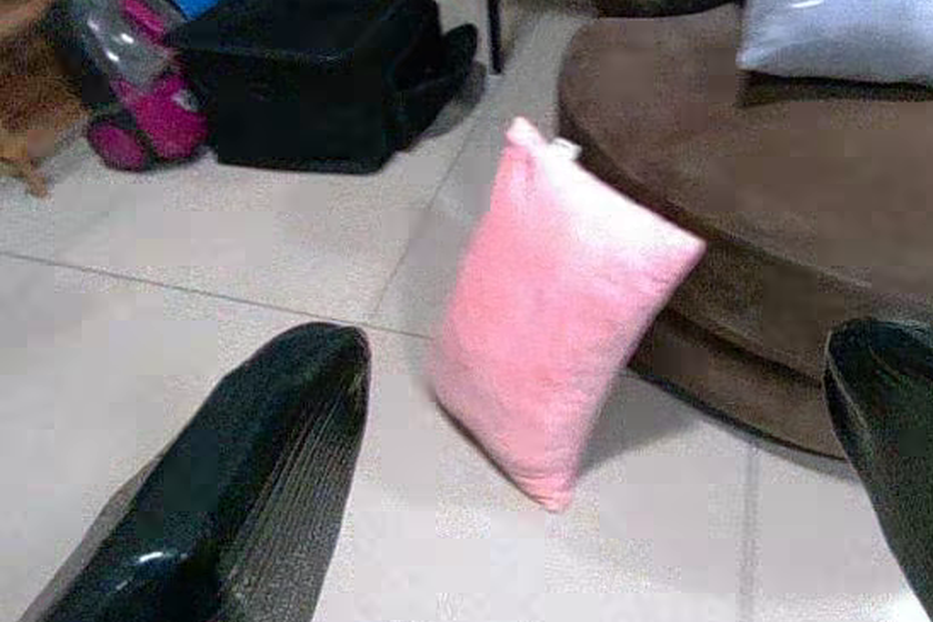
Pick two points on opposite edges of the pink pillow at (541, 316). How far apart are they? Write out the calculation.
Real size ≈ 21.2 cm
Endpoints: (459, 273), (625, 361)
Apparent size = √((625 - 459)² + (361 - 273)²) = 188 px
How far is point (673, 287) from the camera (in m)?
0.675
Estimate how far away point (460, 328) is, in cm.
79.3
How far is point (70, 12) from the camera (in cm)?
112.2
